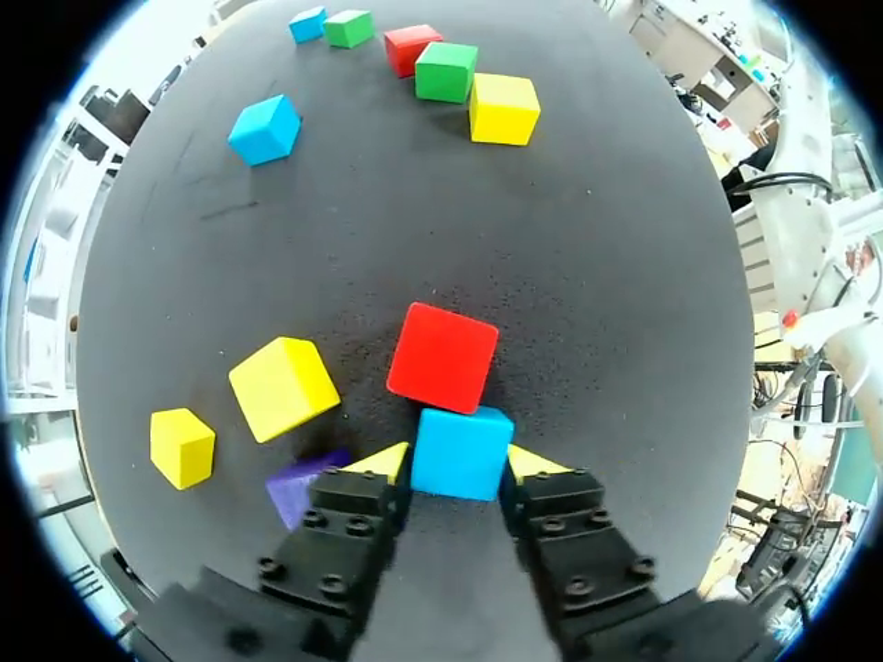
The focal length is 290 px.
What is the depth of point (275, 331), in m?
0.118
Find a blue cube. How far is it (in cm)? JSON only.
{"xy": [462, 453], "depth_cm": 9.0}
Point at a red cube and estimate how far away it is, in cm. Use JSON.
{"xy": [443, 356], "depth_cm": 9.1}
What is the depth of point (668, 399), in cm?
12.5
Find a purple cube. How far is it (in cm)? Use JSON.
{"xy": [301, 484], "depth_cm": 8.5}
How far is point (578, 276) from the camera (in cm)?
12.8
